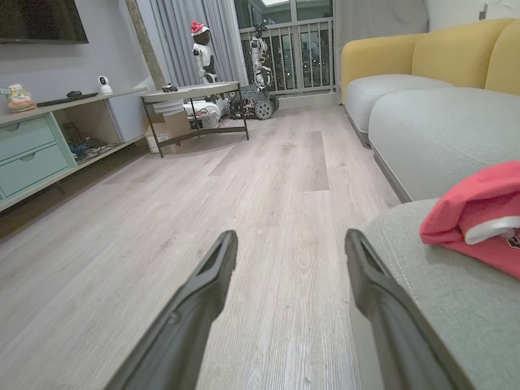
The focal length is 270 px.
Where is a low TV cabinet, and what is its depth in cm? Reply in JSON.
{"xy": [12, 151], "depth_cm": 127.8}
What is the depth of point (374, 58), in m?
2.606
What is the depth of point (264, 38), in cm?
342.4
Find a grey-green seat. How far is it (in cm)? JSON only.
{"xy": [483, 320], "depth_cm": 25.2}
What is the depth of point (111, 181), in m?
1.837
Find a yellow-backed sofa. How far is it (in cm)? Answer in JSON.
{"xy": [483, 59], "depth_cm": 150.1}
